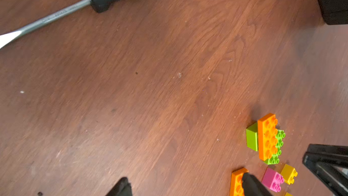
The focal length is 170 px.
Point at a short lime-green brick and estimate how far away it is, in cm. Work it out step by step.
Location: (251, 137)
Endpoints: (251, 125), (252, 149)
Apparent size = √((252 - 251)² + (149 - 125)²) = 24 px
Physical size ≈ 3.8 cm
Depth = focal length × physical size / apparent size = 170 × 3.8 / 24 = 26.9 cm
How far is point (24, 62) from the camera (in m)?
0.128
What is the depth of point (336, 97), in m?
0.500
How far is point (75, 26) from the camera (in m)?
0.142
